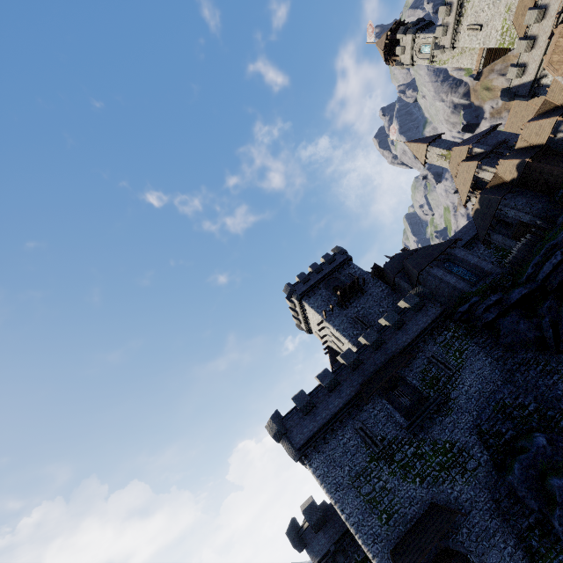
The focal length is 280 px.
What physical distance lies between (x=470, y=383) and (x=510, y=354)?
4588 millimetres

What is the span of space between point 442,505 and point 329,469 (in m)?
7.87

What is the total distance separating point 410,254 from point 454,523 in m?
28.0

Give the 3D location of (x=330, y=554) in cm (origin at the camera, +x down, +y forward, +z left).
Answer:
(2232, 2300, -399)

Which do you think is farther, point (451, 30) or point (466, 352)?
point (451, 30)

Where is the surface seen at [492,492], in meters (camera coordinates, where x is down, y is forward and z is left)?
(14.57, 19.47, -14.57)

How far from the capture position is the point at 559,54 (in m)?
26.1

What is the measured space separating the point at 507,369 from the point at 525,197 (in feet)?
65.6

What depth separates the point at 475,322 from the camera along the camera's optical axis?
87.8ft

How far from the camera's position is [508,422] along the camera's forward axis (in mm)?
21297

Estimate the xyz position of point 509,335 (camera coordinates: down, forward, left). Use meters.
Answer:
(4.80, 24.97, -20.25)

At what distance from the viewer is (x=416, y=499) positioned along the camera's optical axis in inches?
794

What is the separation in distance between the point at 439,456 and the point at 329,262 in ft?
88.2

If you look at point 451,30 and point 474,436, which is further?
point 451,30

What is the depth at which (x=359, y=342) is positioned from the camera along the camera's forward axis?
113 ft

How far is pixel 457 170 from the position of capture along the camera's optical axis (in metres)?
41.8

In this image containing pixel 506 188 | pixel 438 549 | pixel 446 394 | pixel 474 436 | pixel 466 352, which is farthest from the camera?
pixel 506 188

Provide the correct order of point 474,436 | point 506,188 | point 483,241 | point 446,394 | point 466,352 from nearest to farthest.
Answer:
point 474,436 < point 446,394 < point 466,352 < point 506,188 < point 483,241

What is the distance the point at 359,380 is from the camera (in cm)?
2577

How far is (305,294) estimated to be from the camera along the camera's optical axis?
132ft

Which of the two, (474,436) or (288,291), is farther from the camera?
(288,291)

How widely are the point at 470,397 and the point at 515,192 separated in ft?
77.1

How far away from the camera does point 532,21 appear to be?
35.7 meters
